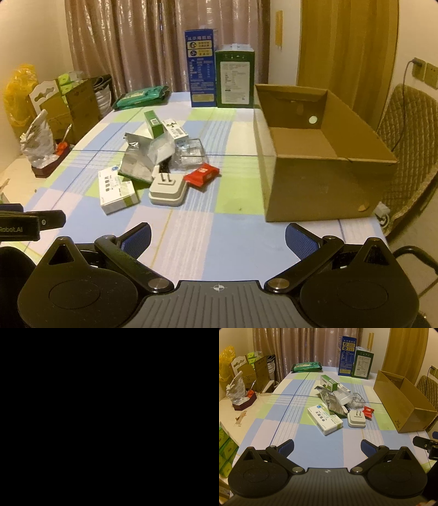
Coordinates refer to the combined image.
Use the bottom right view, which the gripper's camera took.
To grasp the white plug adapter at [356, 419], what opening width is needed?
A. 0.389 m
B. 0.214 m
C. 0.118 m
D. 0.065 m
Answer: D
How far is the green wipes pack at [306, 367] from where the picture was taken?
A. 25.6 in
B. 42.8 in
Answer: A
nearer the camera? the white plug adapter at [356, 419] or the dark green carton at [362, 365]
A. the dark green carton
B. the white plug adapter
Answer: B
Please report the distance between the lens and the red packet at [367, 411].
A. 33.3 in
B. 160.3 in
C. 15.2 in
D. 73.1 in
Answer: C
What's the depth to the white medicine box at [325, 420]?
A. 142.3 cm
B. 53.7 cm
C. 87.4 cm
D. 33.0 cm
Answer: D
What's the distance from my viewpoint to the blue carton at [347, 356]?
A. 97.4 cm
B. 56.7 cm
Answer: B
